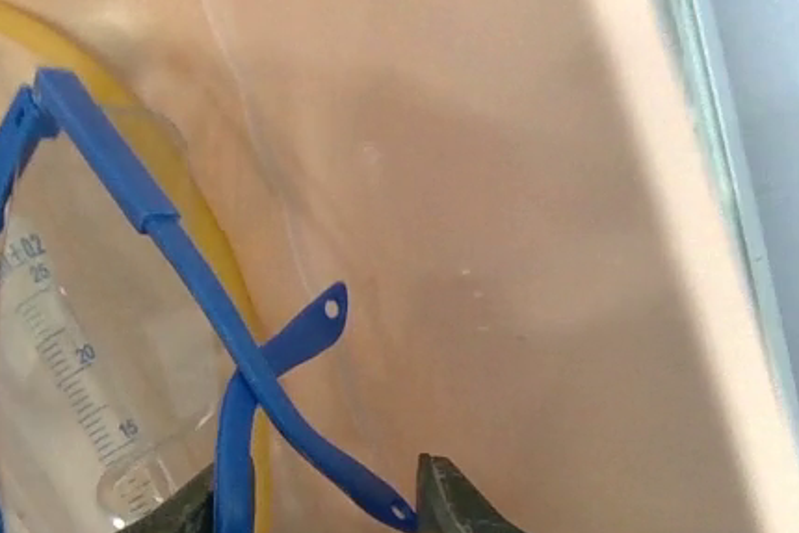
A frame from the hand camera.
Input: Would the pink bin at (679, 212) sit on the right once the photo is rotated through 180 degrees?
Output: no
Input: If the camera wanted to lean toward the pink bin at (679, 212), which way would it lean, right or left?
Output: right
